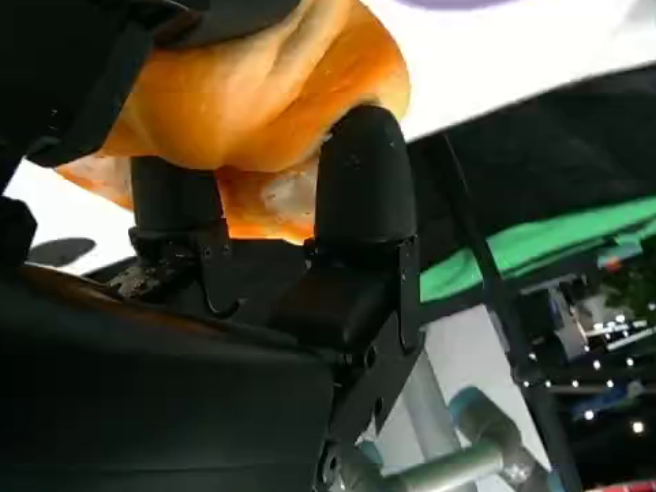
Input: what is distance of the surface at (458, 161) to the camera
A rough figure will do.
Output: It's roughly 30 in from the lens.
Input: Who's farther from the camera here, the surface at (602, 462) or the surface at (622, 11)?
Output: the surface at (602, 462)
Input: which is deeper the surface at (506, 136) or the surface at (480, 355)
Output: Farther: the surface at (480, 355)
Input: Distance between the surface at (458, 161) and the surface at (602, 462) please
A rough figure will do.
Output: Just about 208 in.
